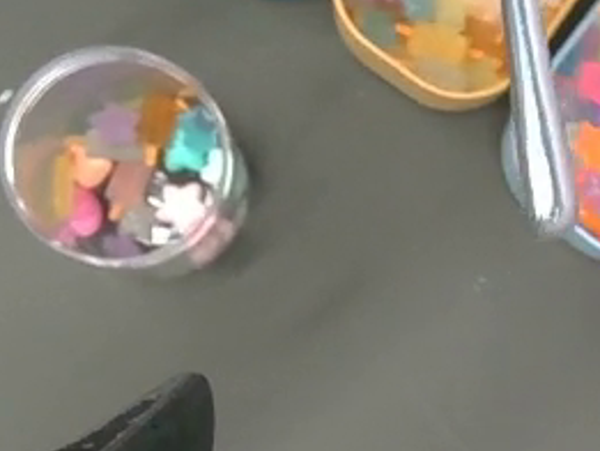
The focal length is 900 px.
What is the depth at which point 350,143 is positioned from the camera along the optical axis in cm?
45.0

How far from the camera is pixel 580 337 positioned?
437 mm

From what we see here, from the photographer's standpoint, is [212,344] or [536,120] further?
[212,344]

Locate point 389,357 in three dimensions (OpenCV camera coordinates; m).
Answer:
(0.044, 0.065, 0.439)

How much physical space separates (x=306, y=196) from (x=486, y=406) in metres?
0.136

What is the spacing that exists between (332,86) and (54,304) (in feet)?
0.557

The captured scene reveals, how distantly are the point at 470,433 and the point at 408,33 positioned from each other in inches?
7.77

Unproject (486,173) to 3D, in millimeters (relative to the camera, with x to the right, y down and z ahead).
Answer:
(94, -26, 446)

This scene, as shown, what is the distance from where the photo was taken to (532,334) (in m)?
0.438

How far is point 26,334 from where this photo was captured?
17.57 inches

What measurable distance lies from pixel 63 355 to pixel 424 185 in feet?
0.628

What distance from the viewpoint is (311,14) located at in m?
0.456

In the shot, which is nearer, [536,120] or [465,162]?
[536,120]

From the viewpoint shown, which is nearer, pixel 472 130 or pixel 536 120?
pixel 536 120

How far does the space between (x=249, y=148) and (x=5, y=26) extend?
0.422 ft

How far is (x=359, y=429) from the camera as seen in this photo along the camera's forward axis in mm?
437

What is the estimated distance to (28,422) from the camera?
0.442 metres

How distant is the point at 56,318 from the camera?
44.6 centimetres

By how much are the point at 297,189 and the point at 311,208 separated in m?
0.011

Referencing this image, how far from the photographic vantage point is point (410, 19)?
43.7cm

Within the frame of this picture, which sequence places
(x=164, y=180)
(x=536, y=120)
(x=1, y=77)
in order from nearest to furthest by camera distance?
(x=536, y=120)
(x=164, y=180)
(x=1, y=77)

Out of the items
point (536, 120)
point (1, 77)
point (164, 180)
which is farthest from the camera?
point (1, 77)

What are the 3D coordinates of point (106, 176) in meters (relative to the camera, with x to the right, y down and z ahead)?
(-0.086, -0.022, 0.430)
